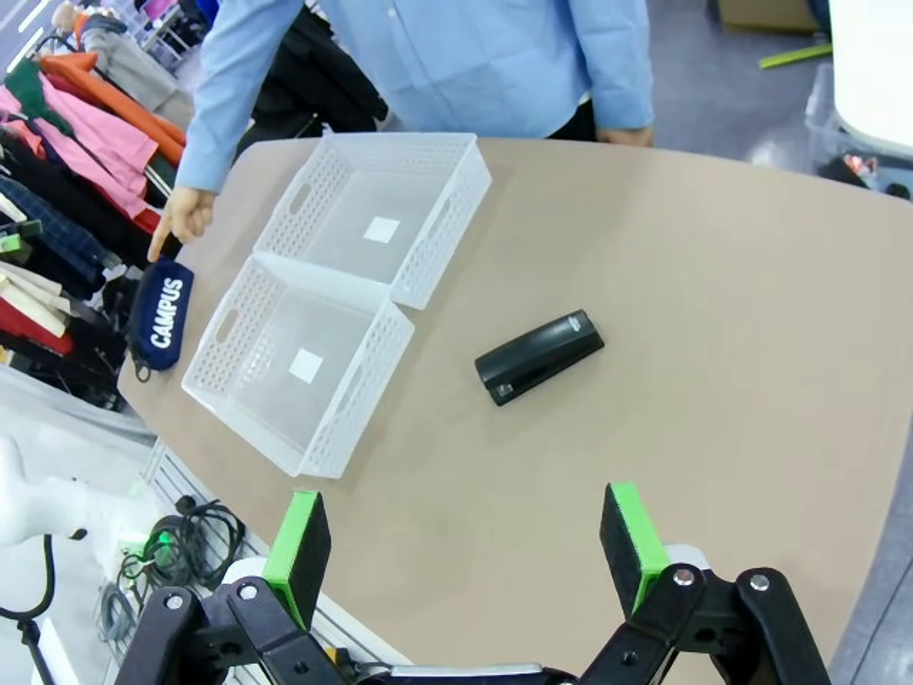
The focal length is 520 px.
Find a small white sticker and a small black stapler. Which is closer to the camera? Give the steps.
Small white sticker: at (381, 229), depth: about 68.2 cm
Small black stapler: at (515, 367), depth: about 46.0 cm
Depths: 46.0 < 68.2
Answer: small black stapler
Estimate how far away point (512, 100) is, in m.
0.611
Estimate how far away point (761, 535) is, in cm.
34.4
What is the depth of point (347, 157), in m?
0.741
